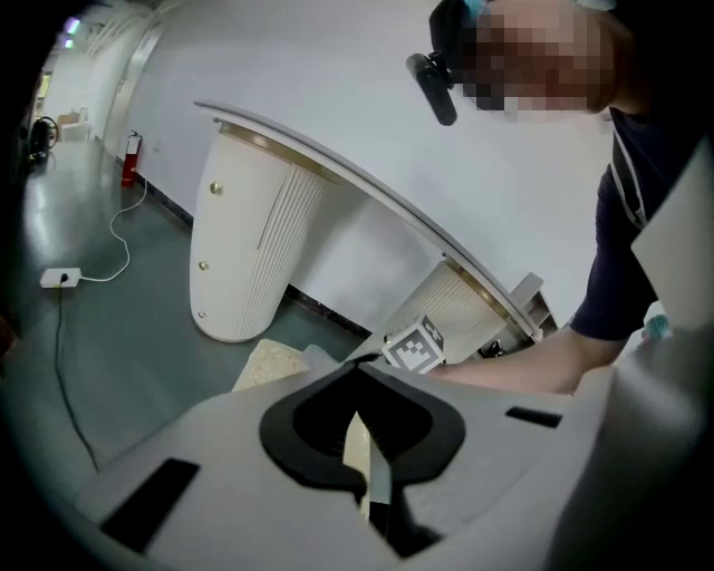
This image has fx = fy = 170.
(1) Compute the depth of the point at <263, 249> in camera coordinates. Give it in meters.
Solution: 0.404
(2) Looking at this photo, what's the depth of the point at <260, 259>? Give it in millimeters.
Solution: 417
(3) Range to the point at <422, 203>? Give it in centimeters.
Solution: 26.1
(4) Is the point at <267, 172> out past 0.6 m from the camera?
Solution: no
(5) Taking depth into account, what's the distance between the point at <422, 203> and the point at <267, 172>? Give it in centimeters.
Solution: 31.1
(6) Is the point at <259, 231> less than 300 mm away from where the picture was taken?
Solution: no
